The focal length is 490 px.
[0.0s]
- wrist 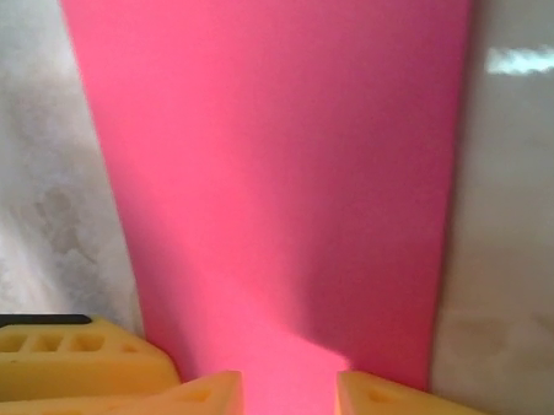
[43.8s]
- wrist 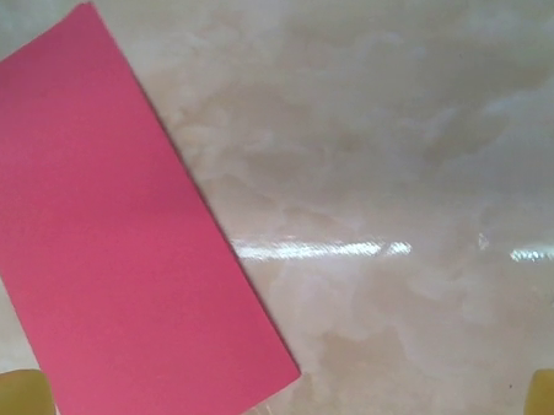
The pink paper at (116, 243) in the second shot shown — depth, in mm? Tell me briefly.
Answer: 209 mm.
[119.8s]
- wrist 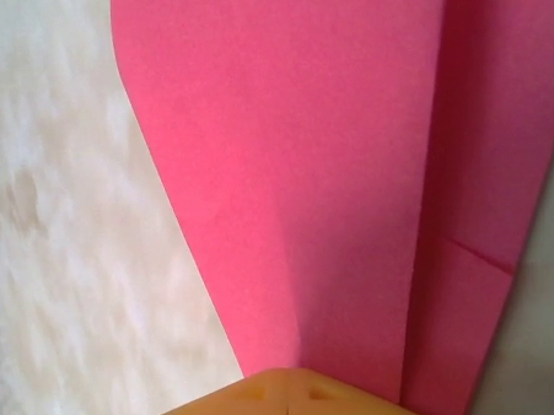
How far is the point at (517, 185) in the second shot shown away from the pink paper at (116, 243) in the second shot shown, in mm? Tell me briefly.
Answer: roughly 161 mm
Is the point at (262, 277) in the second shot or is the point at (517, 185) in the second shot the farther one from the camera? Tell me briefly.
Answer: The point at (262, 277) in the second shot lies farther out.
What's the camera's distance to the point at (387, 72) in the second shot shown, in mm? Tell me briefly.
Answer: That's 180 mm.
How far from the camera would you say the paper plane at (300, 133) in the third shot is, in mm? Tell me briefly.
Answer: Depth: 82 mm.
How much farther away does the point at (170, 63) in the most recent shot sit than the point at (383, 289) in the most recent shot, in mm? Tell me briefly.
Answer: by 30 mm
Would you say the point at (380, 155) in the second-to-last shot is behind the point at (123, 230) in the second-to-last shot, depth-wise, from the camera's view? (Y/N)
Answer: N.
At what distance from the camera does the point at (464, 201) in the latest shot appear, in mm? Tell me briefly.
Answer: Roughly 64 mm from the viewpoint.
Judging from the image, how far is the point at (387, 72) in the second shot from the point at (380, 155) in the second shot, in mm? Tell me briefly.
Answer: Around 31 mm.
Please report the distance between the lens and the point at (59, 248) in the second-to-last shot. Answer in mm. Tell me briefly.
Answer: The depth is 218 mm.
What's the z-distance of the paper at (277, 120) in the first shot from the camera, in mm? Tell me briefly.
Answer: 88 mm or so.
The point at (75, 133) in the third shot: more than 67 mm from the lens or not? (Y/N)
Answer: Y.
